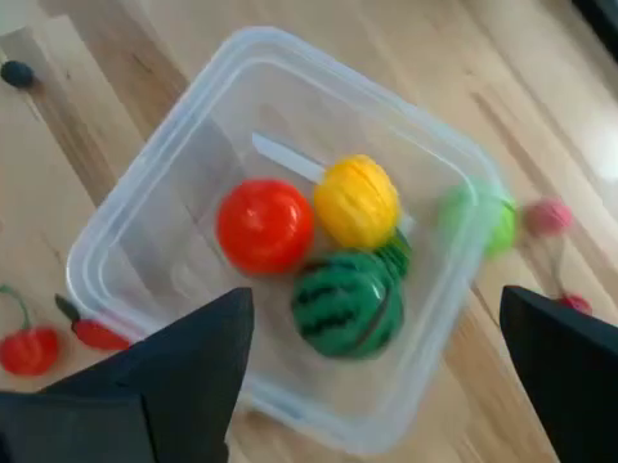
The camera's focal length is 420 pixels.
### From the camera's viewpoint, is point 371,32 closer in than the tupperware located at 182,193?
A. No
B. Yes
A.

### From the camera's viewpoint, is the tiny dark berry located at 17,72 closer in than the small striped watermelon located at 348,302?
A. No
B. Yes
A.

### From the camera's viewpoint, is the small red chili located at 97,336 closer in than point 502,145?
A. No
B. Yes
B.

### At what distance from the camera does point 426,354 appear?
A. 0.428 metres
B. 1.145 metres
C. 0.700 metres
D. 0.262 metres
D.

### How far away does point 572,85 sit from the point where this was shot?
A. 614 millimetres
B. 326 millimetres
B.

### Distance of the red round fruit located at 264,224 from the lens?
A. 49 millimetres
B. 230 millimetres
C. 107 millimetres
B.

